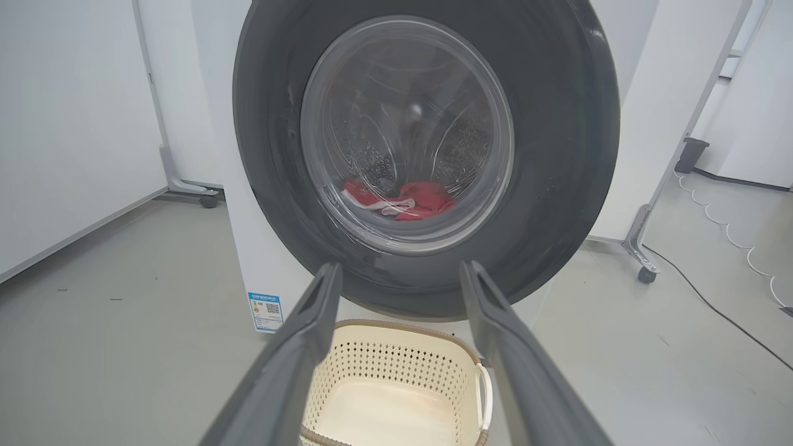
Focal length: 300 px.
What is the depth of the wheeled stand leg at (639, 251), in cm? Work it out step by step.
Physical size ≈ 24.3 cm
Endpoints: (635, 219), (644, 282)
Apparent size = sqrt((644 - 635)^2 + (282 - 219)^2) = 64 px
Depth = focal length * physical size / apparent size = 300 * 24.3 / 64 = 113.9 cm
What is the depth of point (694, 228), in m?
1.560
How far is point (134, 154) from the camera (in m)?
0.989
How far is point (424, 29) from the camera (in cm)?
38.5
